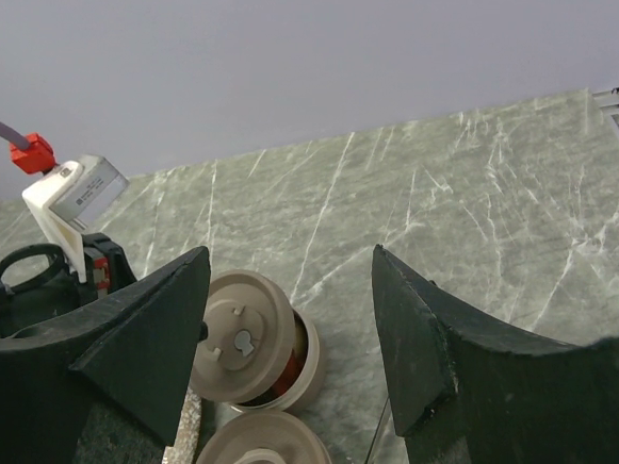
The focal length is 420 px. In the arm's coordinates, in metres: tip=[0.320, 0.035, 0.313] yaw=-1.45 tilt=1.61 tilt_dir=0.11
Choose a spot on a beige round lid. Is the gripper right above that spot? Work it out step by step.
Beige round lid: pixel (244, 354)
Where the gripper would land: (414, 449)
Error right in the image: about -0.121 m
Error up in the image: about 0.059 m
Image right, in the arm's axes = (cos(yaw), sin(yaw)) = (cos(-1.45), sin(-1.45)) = (0.121, -0.993)
Image up, in the arm's axes = (-sin(yaw), cos(yaw)) = (0.993, 0.121)
Move = error right * image right + error up * image up = -0.121 * (0.121, -0.993) + 0.059 * (0.993, 0.121) = (0.044, 0.127) m
New position = tip + move = (0.320, 0.035) + (0.044, 0.127) = (0.364, 0.162) m
Distance to move = sqrt(0.044^2 + 0.127^2) = 0.134 m
Lined up (within 0.02 m)? 0.134 >= 0.02, so no
